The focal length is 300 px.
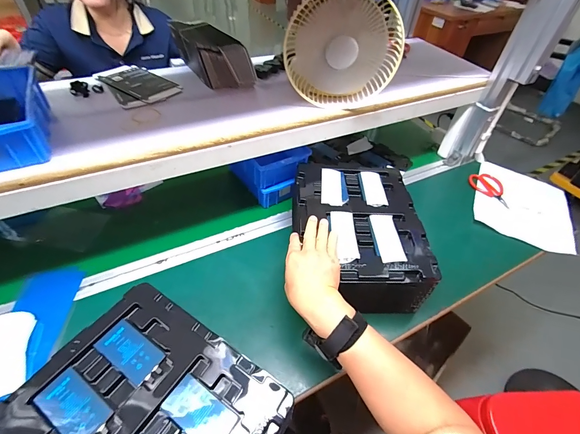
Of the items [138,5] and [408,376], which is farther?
[138,5]

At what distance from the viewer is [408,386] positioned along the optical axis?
0.357 metres

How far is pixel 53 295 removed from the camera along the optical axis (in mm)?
532

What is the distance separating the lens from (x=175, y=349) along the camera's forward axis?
1.305 feet

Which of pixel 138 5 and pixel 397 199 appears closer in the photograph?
pixel 397 199

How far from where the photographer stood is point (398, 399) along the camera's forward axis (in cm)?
35.7

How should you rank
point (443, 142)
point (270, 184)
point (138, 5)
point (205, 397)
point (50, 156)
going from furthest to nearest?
1. point (138, 5)
2. point (443, 142)
3. point (270, 184)
4. point (50, 156)
5. point (205, 397)

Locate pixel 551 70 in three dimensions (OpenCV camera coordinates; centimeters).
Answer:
(179.8, -100.8, 198.9)

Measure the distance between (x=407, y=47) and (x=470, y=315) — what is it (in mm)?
1000

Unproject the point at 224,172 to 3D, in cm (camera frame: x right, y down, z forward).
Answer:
(-17.6, -12.2, 81.7)

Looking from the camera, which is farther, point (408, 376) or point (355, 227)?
point (355, 227)

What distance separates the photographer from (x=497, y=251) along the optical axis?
65.7 centimetres

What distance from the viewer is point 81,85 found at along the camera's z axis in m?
0.549

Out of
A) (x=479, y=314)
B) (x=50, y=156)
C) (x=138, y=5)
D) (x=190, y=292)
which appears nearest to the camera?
(x=50, y=156)

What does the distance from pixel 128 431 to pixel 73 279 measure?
317mm

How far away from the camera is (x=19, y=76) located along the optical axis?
1.562ft

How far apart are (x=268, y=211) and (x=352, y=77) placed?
1.088ft

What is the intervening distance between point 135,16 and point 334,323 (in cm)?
107.8

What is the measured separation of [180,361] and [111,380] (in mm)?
80

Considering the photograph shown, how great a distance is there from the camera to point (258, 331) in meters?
0.510

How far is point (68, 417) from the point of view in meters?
0.349

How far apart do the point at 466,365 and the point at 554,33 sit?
114.8cm

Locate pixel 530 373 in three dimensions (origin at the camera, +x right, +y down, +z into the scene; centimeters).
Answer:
(84.8, 54.9, 106.4)
